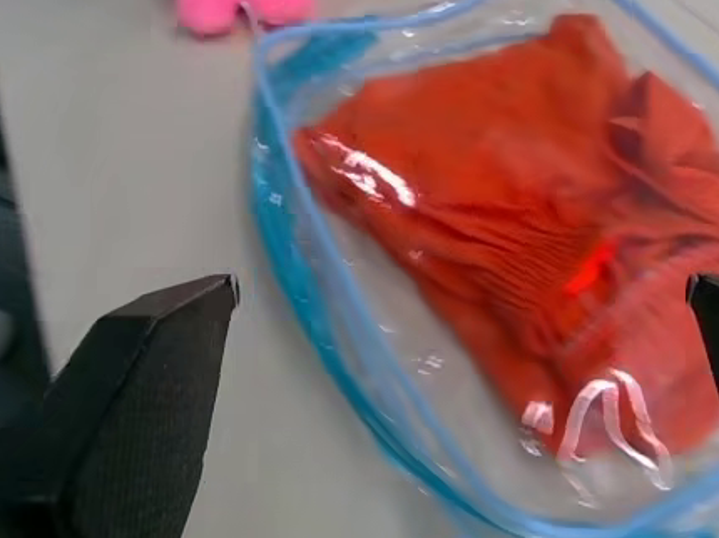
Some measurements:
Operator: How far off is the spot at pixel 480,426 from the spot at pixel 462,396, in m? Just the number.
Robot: 0.013
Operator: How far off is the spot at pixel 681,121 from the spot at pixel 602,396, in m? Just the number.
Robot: 0.131
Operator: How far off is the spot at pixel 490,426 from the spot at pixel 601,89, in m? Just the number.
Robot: 0.159
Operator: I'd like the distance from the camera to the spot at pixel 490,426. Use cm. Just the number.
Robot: 24.2
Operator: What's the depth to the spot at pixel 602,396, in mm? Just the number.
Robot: 222
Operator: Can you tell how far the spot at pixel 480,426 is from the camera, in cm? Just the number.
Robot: 24.2
